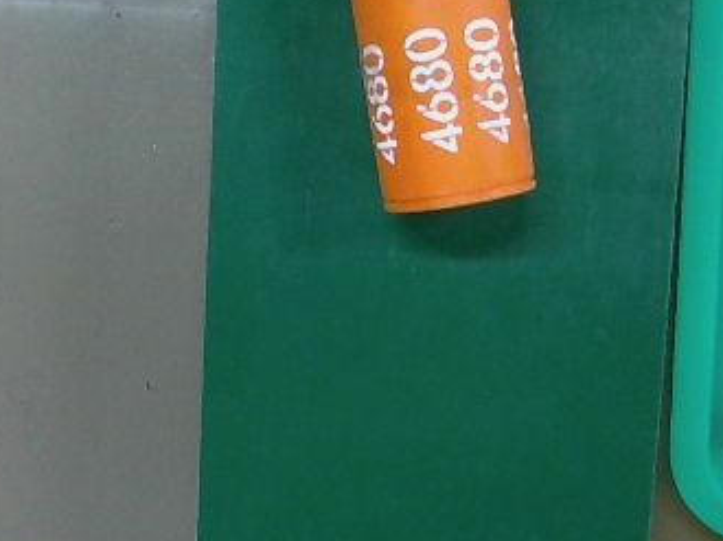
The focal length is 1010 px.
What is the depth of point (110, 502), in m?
0.406
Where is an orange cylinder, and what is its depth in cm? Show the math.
Pixel: (443, 82)
Edge pixels: (361, 74), (515, 50)
Span in the image = sqrt((515 - 361)**2 + (74 - 50)**2) = 156 px
Real span ~ 4.6 cm
Distance from the camera = focal length * real span / span in the image = 1010 * 4.6 / 156 = 29.8 cm
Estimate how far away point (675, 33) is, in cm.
31.5
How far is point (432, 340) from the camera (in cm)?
32.6
